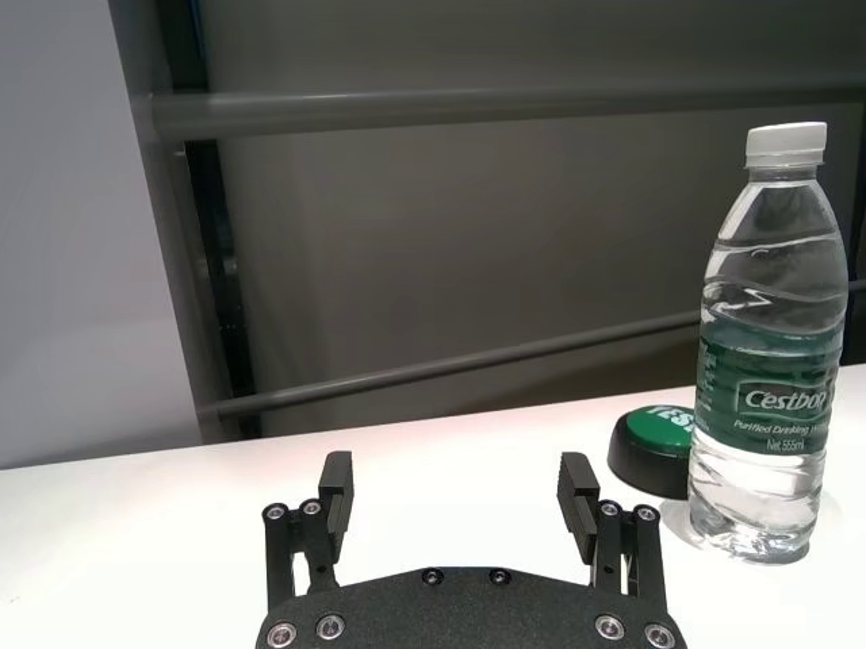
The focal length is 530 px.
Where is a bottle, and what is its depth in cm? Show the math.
Position in the image: (766, 407)
Edge pixels: (754, 560), (787, 124)
Apparent size = √((787 − 754)² + (560 − 124)²) = 437 px
True size ≈ 21.6 cm
Distance from the camera = focal length × true size / apparent size = 530 × 21.6 / 437 = 26.2 cm
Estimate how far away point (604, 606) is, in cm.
9.7
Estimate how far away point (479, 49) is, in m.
0.80
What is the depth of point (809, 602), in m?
0.25
